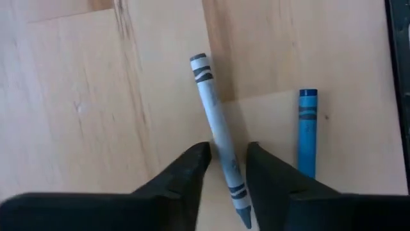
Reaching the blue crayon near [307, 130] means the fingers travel 3.1 cm right, 2.2 cm up and 2.0 cm back.
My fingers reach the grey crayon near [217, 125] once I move 0.6 cm left, 2.4 cm up and 2.1 cm back.
